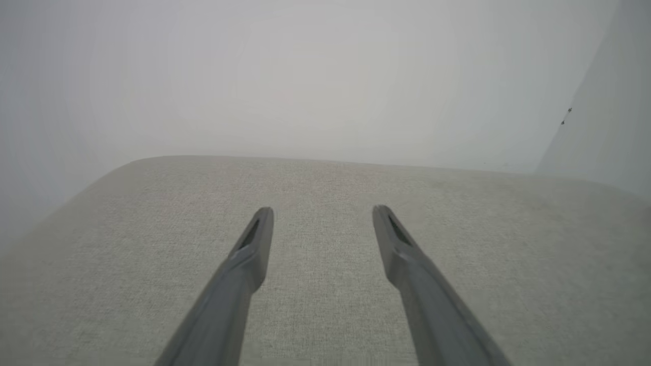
If you measured straight from the surface at (65, 229) to the surface at (91, 79) with a ruler, what would you get?
[A] 19.0 centimeters [B] 37.8 centimeters
-> B
If you measured straight from the surface at (584, 13) to the surface at (163, 220) with a ruler, what would you get?
[A] 57.8 centimeters [B] 36.6 centimeters [C] 91.4 centimeters
-> C
If you measured straight from the surface at (226, 192) to the surface at (321, 15) with a ruler, what would you get?
[A] 38.1 centimeters [B] 74.1 centimeters
-> A
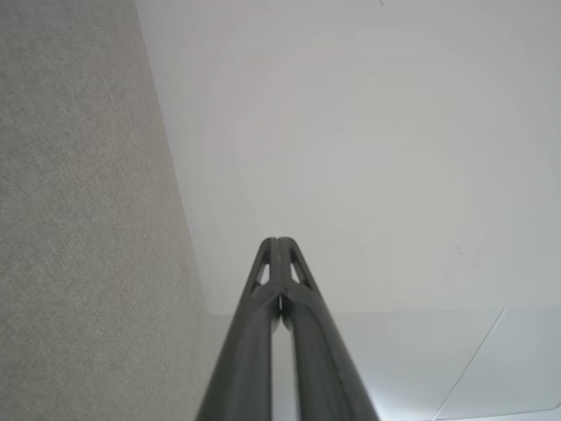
If you measured straight from the surface at (137, 283) to the surface at (103, 120) with a ruler, what would you get?
[A] 15.7 centimeters [B] 28.3 centimeters
-> A
If you measured straight from the surface at (37, 116) to the surface at (9, 401) with a ruler, what would you get?
[A] 31.1 centimeters [B] 16.5 centimeters [C] 4.7 centimeters [D] 8.8 centimeters
-> B
If you measured straight from the surface at (145, 237) to the surface at (146, 304) with a ruler, what would you get?
[A] 7.0 centimeters [B] 4.1 centimeters
-> A
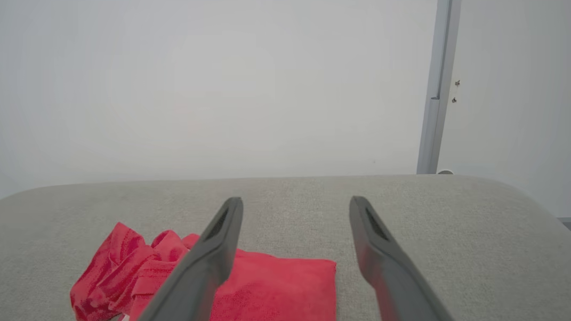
If you measured straight from the surface at (259, 234) to the surface at (559, 17) with a ruler, what would you get?
[A] 34.2 centimeters [B] 66.6 centimeters
-> B
If you measured straight from the surface at (446, 97) to the surface at (458, 98) with a ruler, what would you get?
[A] 2.7 centimeters [B] 5.4 centimeters [C] 10.7 centimeters
-> A
If you measured straight from the surface at (209, 165) to the surface at (506, 288) with a ruler, what would you get?
[A] 281.3 centimeters [B] 61.3 centimeters [C] 131.3 centimeters
-> B
